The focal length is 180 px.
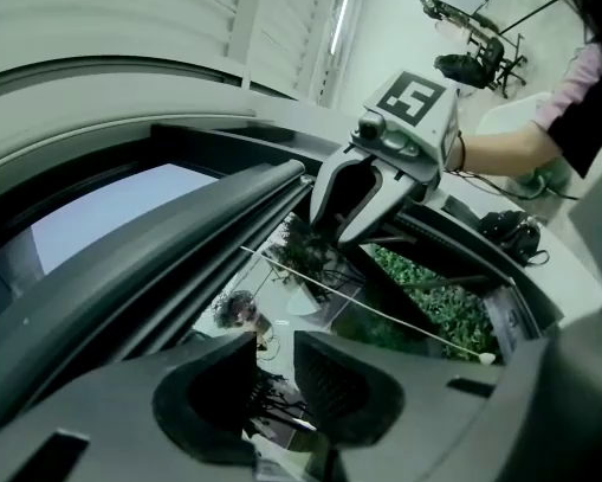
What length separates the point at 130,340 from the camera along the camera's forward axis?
8.7 centimetres

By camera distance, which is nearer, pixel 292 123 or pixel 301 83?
pixel 292 123

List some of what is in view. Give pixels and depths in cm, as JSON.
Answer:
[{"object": "bar", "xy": [188, 236], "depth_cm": 15.2}]

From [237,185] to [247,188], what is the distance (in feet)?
0.10

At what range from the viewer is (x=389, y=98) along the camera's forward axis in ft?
0.47

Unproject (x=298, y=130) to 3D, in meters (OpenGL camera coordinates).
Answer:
(0.001, 0.774, -1.148)

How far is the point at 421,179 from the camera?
152 mm

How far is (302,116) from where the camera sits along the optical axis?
1.10m

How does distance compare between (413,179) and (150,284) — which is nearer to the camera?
(150,284)

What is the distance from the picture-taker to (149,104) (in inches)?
18.14

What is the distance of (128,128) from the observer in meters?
0.43

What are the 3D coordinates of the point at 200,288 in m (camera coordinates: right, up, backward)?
(-0.095, -0.046, -0.150)

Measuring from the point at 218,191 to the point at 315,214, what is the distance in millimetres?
157

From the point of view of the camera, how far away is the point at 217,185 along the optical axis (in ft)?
0.90

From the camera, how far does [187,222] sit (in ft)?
0.53

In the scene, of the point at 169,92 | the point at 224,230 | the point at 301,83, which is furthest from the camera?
the point at 301,83

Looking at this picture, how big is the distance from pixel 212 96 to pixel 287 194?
0.98 m

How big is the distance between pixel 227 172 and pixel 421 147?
1.889 ft
